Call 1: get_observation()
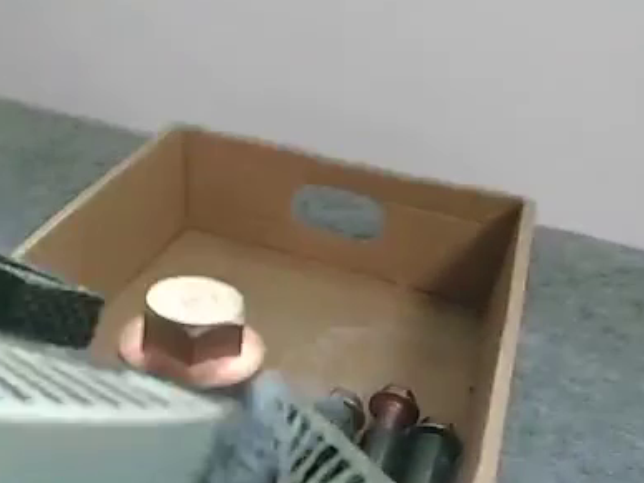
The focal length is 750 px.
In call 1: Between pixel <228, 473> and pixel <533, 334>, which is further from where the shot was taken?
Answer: Looks like pixel <533, 334>.
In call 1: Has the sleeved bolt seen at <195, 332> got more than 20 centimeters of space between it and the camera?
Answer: Nope
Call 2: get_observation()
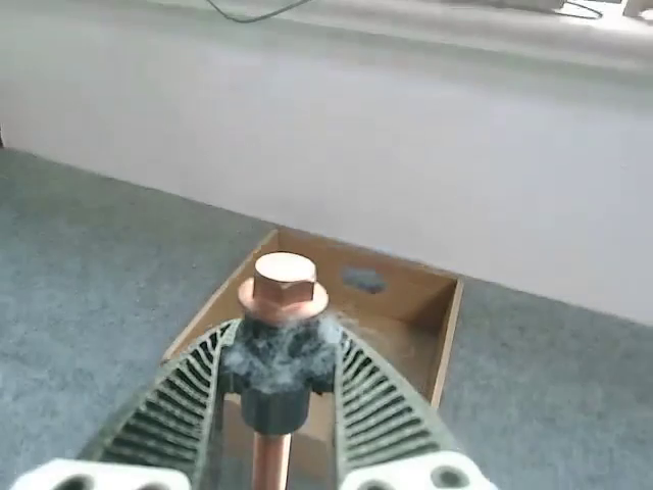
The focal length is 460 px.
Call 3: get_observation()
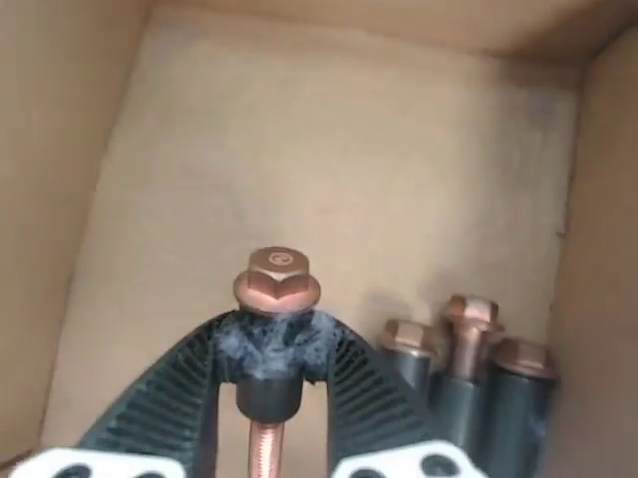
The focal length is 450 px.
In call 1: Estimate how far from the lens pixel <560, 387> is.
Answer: I'd say 35.5 centimeters.
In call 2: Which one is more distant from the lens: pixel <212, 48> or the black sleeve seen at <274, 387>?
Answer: Pixel <212, 48> is farther.
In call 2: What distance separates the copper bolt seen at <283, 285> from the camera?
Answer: Estimated at 10.8 centimeters.
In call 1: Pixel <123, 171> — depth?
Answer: Approximately 35.3 centimeters.
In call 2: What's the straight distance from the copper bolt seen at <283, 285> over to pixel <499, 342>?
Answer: Around 39.3 centimeters.
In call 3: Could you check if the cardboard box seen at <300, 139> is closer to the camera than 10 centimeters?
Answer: Nope
